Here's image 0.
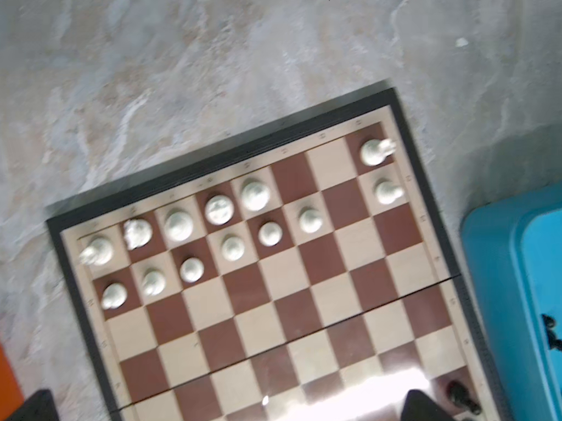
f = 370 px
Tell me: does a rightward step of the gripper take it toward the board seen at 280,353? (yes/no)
Yes
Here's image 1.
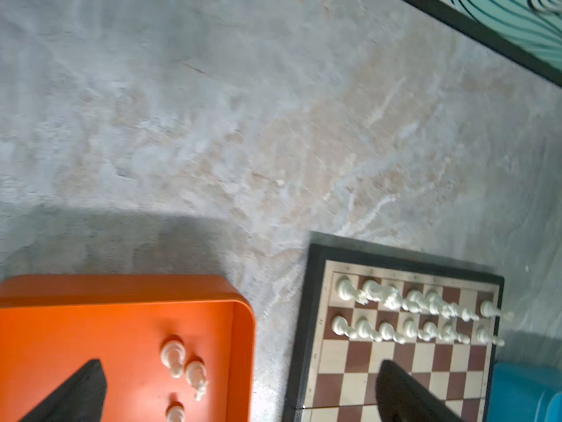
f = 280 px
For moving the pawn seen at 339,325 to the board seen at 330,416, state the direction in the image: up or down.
Down
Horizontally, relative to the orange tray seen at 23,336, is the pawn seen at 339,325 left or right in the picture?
Right
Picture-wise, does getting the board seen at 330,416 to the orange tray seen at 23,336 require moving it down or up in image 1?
Up
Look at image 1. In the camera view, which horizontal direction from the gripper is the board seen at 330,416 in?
Right
